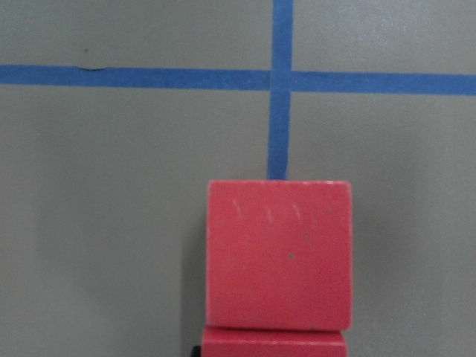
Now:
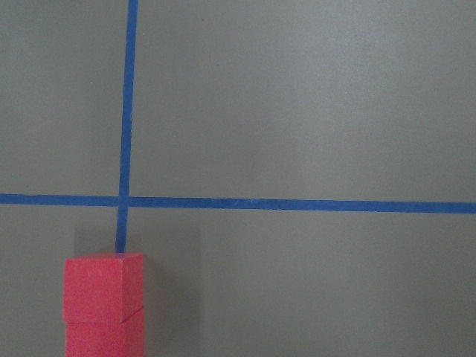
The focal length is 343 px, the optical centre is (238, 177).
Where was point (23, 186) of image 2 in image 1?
[78, 51]
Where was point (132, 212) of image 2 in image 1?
[299, 102]
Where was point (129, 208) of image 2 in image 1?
[294, 94]
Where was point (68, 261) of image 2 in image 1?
[218, 186]
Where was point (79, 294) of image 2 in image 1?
[247, 260]
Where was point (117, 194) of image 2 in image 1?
[268, 66]
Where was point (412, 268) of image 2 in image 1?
out of view
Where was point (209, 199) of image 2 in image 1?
[458, 78]
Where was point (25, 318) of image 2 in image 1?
[94, 301]
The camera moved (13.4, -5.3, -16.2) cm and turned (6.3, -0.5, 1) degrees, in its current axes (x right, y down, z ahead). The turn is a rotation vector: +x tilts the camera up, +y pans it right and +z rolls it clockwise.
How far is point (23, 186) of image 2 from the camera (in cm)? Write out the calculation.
Same point in image 1: (78, 51)
Lens distortion: small
With the camera's turn undone = (78, 51) rotated by (-6.3, 0.5, -1) degrees = (85, 95)
Disparity in y = 95 − 186 = -91 px
Pixels from centre = 95 − 177 = -82 px
Depth = (focal length × move down − pixels from centre × move ahead) ÷ disparity = (343 × (-5.3) − (-82) × (-16.2)) ÷ (-91) = (-1817.9 − 1328.4) ÷ (-91) = -3146.3 ÷ (-91) = 34.6 cm
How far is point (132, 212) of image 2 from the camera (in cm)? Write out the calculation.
Same point in image 1: (299, 102)
Lens distortion: small
With the camera's turn undone = (299, 102) rotated by (-6.3, 0.5, -1) degrees = (300, 140)
Disparity in x = 300 − 132 = 168 px
Pixels from centre = 300 − 238 = 62 px
Depth = (focal length × move right − pixels from centre × move ahead) ÷ disparity = (343 × 13.4 − 62 × (-16.2)) ÷ 168 = (4596.2 − (-1004.4)) ÷ 168 = 5600.6 ÷ 168 = 33.3 cm
